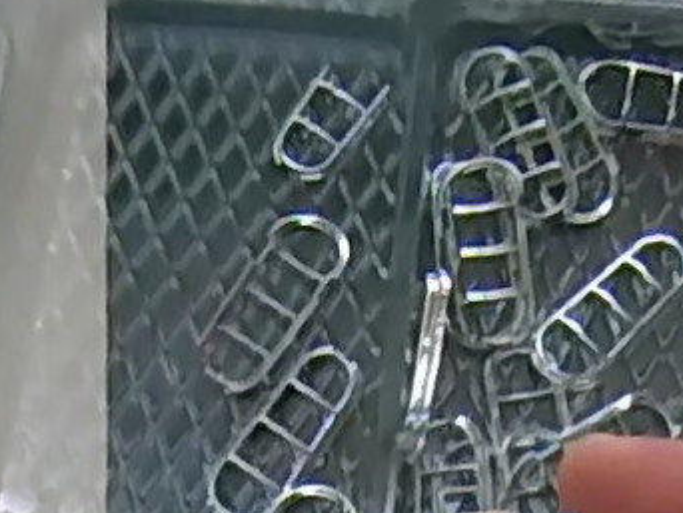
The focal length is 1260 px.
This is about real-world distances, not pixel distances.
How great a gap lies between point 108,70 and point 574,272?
146 mm

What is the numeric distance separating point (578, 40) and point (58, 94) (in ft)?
0.485

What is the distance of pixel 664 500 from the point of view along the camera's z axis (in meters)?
0.191

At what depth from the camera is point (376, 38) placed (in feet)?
1.219

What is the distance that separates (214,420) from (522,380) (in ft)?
0.273

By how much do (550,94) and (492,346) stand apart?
7.4cm

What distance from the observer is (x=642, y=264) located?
334 millimetres

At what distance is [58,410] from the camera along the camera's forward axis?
344mm

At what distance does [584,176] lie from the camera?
346 millimetres

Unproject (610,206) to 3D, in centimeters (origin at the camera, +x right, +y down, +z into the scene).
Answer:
(7.4, -1.4, 34.5)

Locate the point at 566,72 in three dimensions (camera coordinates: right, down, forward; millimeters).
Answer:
(63, -51, 354)

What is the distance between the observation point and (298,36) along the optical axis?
1.232ft

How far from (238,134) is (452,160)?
0.062m

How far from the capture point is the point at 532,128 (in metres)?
0.352

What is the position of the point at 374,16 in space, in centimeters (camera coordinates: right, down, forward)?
(1.0, -6.9, 37.3)

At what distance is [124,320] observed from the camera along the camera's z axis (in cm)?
35.3

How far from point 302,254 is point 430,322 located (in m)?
0.048

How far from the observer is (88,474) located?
0.339 meters
